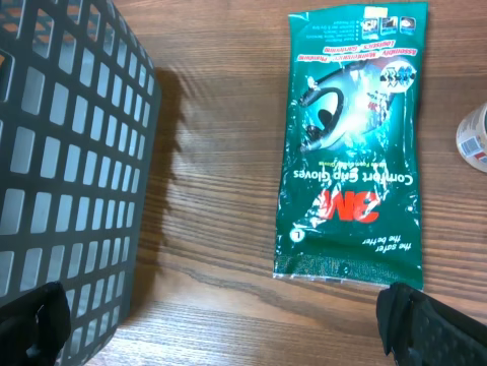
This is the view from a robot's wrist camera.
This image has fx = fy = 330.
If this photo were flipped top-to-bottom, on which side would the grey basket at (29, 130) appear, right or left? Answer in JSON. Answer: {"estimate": "left"}
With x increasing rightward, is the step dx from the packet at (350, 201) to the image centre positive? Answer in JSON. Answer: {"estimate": "no"}
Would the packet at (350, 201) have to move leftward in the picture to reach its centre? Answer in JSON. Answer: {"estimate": "yes"}
